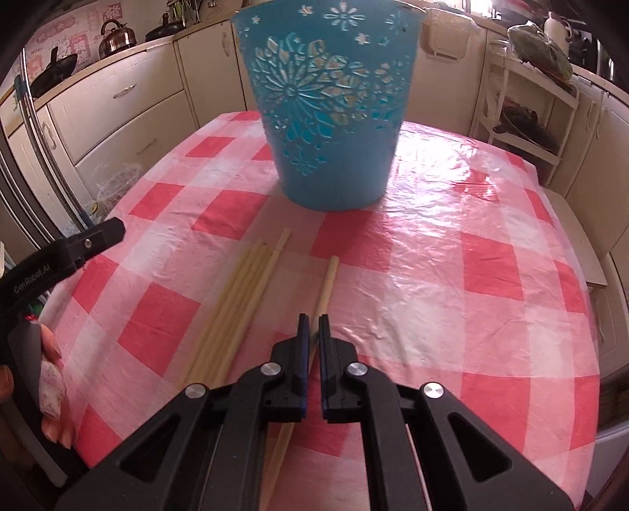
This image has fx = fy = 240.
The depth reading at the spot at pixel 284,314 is 13.9 cm.
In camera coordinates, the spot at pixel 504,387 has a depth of 9.4 cm.
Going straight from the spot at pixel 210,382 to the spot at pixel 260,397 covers 6.7 cm.
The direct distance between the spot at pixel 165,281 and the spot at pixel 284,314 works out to 9.7 cm.
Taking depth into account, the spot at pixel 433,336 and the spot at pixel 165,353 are 16.2 cm apart.
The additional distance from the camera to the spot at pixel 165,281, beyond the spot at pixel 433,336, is 3.4 cm.
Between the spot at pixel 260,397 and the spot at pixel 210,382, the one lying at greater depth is the spot at pixel 210,382.
